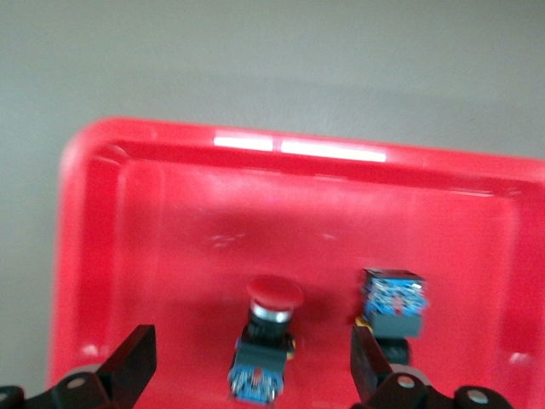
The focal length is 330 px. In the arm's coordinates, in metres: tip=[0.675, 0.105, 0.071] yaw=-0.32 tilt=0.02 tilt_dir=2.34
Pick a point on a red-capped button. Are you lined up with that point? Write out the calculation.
Red-capped button: pixel (264, 342)
Spot straight below the gripper: (260, 296)
Gap right in the image ~ 0.002 m
Gap up in the image ~ -0.029 m
Image right, in the arm's axes = (cos(yaw), sin(yaw)) = (cos(-0.32), sin(-0.32)) = (0.949, -0.315)
Image up, in the arm's axes = (-sin(yaw), cos(yaw)) = (0.315, 0.949)
Move = gap right * image right + gap up * image up = 0.002 * (0.949, -0.315) + (-0.029) * (0.315, 0.949) = (-0.007, -0.028) m
Goal = tip + move = (0.675, 0.105) + (-0.007, -0.028) = (0.668, 0.077) m
Length of the move = sqrt((-0.007)**2 + (-0.028)**2) = 0.029 m
Lined up (within 0.02 m)? 0.029 >= 0.02, so no
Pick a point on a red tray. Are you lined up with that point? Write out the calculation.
Red tray: pixel (171, 239)
Spot straight below the gripper: (260, 296)
Gap right in the image ~ -0.064 m
Gap up in the image ~ 0.035 m
Image right, in the arm's axes = (cos(yaw), sin(yaw)) = (cos(-0.32), sin(-0.32)) = (0.949, -0.315)
Image up, in the arm's axes = (-sin(yaw), cos(yaw)) = (0.315, 0.949)
Move = gap right * image right + gap up * image up = -0.064 * (0.949, -0.315) + 0.035 * (0.315, 0.949) = (-0.050, 0.053) m
Goal = tip + move = (0.675, 0.105) + (-0.050, 0.053) = (0.625, 0.158) m
Length of the move = sqrt((-0.050)**2 + 0.053**2) = 0.073 m
Lined up (within 0.02 m)? 0.073 >= 0.02, so no
